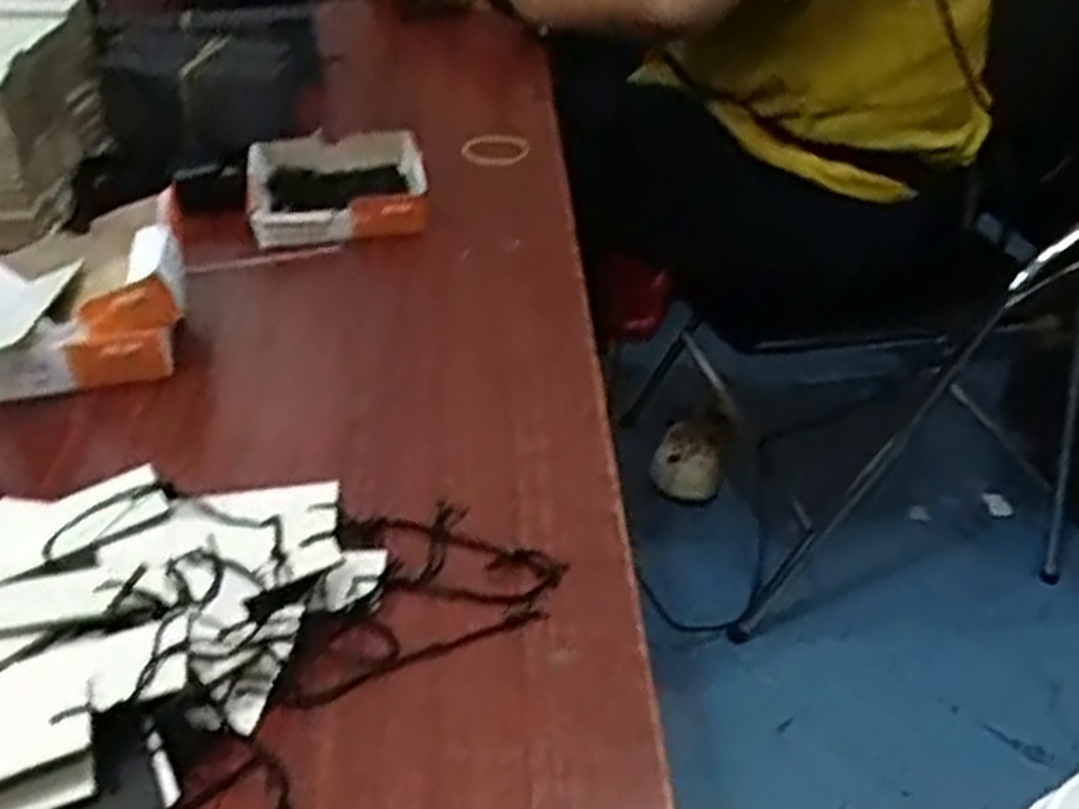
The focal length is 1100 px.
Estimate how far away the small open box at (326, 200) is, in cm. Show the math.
Endpoints: (246, 196), (428, 181)
Actual size ≈ 12.8 cm
Apparent size = √((428 - 246)² + (196 - 181)²) = 183 px
Depth = focal length · actual size / apparent size = 1100 · 12.8 / 183 = 76.9 cm
